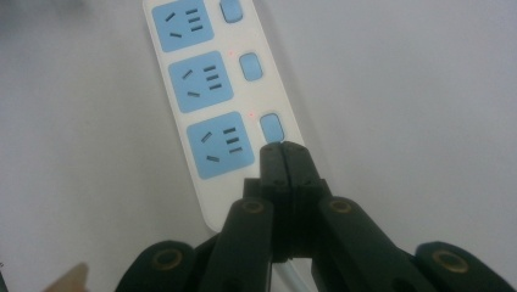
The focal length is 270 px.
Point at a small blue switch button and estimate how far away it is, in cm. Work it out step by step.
Location: (250, 63)
Opposite edges: (246, 53), (255, 79)
Apparent size = √((255 - 246)² + (79 - 53)²) = 28 px
Actual size ≈ 1.7 cm
Distance from the camera = focal length · actual size / apparent size = 270 · 1.7 / 28 = 16.4 cm
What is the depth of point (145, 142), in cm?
18.6
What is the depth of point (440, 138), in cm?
19.1
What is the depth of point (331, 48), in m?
0.200
